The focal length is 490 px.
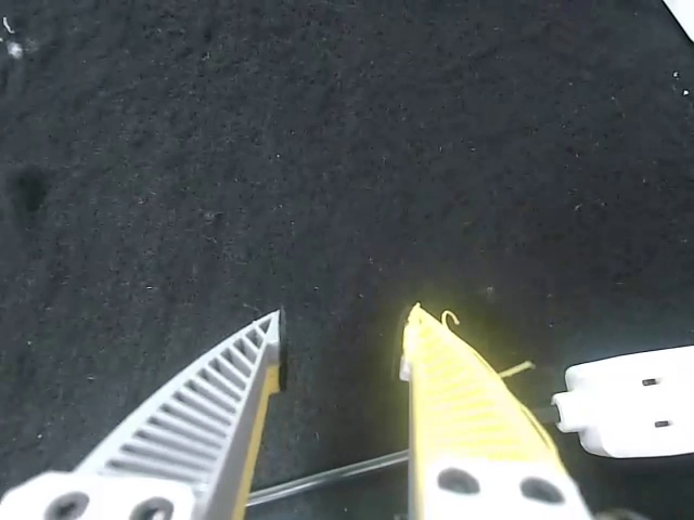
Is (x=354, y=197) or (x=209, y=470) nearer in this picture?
(x=209, y=470)

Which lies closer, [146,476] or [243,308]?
[146,476]

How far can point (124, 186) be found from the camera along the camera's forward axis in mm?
186

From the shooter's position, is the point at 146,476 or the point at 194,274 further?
the point at 194,274

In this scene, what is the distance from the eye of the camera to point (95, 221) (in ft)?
0.60

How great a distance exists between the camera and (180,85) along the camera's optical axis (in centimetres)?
20.1

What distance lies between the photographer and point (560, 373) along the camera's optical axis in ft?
0.54

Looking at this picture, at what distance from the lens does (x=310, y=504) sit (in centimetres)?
15.3

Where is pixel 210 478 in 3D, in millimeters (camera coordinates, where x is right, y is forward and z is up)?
(-21, 83, -38)

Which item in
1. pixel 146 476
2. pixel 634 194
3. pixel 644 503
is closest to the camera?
pixel 146 476

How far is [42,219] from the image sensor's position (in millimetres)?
183

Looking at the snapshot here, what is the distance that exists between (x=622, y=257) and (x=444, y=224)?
0.06 m

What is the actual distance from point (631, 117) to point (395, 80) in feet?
0.30

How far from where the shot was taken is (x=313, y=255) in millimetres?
177

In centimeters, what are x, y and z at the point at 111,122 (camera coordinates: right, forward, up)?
(-8.8, 19.5, 5.1)

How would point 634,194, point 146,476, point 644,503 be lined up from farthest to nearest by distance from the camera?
point 634,194, point 644,503, point 146,476

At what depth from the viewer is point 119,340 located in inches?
6.63

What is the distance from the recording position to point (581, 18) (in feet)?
0.69

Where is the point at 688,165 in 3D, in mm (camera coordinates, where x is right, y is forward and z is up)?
(134, 186, 33)

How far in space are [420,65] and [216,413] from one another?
16.1 cm

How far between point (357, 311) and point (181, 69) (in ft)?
0.41

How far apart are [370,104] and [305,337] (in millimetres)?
96

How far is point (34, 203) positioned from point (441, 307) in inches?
6.08
